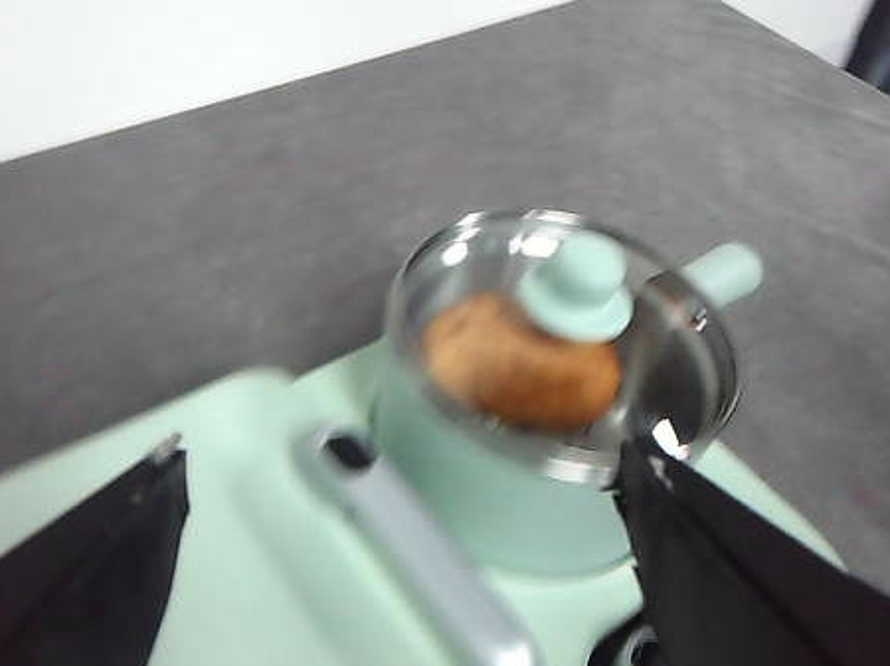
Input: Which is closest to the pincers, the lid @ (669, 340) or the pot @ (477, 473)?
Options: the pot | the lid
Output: the pot
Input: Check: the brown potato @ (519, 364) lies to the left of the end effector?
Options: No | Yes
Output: No
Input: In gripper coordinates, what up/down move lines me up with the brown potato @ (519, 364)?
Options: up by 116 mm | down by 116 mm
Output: down by 116 mm
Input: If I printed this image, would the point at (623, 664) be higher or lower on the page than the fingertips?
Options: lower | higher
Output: lower
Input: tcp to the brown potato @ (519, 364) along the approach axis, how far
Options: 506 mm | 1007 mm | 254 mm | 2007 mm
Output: 254 mm
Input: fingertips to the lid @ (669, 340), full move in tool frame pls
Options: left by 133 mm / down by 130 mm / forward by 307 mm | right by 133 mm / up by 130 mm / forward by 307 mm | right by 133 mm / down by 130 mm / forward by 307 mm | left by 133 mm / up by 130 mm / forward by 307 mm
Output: right by 133 mm / down by 130 mm / forward by 307 mm
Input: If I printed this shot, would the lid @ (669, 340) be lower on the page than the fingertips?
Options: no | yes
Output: no
